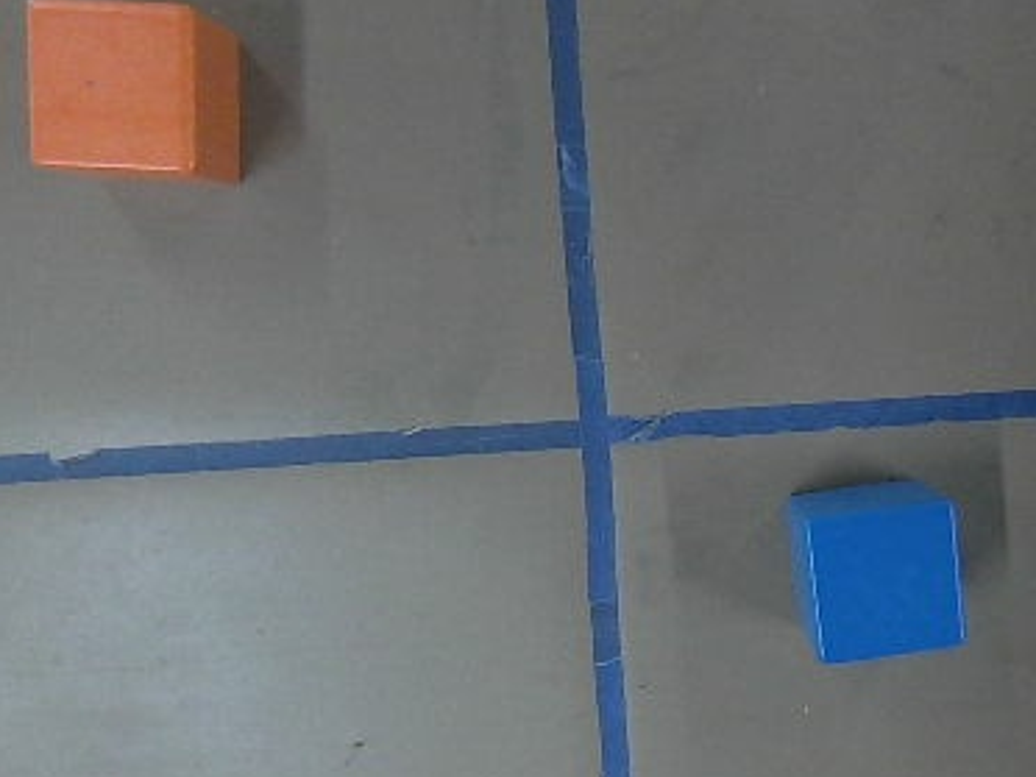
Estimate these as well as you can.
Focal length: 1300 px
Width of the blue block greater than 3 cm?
yes
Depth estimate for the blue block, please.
approximately 41.3 cm
